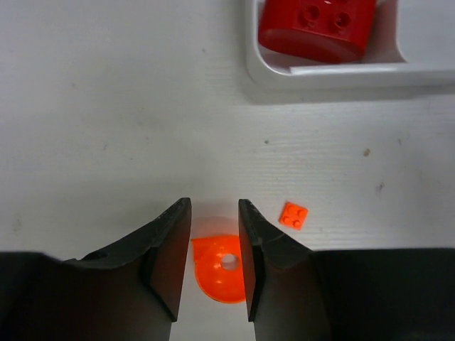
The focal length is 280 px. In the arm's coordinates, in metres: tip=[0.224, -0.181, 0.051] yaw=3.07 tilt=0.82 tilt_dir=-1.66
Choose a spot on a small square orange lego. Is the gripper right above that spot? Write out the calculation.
Small square orange lego: at (294, 214)
Spot straight below the gripper: (219, 193)
Error right in the picture: about 0.052 m
Error up in the picture: about -0.016 m
Picture right, in the arm's axes = (cos(yaw), sin(yaw)) = (cos(3.07), sin(3.07)) = (-0.997, 0.072)
Picture up, in the arm's axes = (-sin(yaw), cos(yaw)) = (-0.072, -0.997)
Move = error right * picture right + error up * picture up = 0.052 * (-0.997, 0.072) + (-0.016) * (-0.072, -0.997) = (-0.051, 0.020) m
New position = tip + move = (0.224, -0.181) + (-0.051, 0.020) = (0.173, -0.161) m
Length of the move = sqrt((-0.051)^2 + 0.020^2) = 0.055 m
Lined up (within 0.02 m)? 0.055 >= 0.02, so no
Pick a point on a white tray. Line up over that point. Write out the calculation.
White tray: at (411, 47)
Spot straight below the gripper: (219, 193)
Error right in the picture: about 0.128 m
Error up in the picture: about 0.096 m
Picture right, in the arm's axes = (cos(yaw), sin(yaw)) = (cos(3.07), sin(3.07)) = (-0.997, 0.072)
Picture up, in the arm's axes = (-sin(yaw), cos(yaw)) = (-0.072, -0.997)
Move = error right * picture right + error up * picture up = 0.128 * (-0.997, 0.072) + 0.096 * (-0.072, -0.997) = (-0.135, -0.086) m
New position = tip + move = (0.224, -0.181) + (-0.135, -0.086) = (0.089, -0.267) m
Length of the move = sqrt((-0.135)^2 + (-0.086)^2) = 0.160 m
Lined up before moving (within 0.02 m)? 0.160 >= 0.02, so no
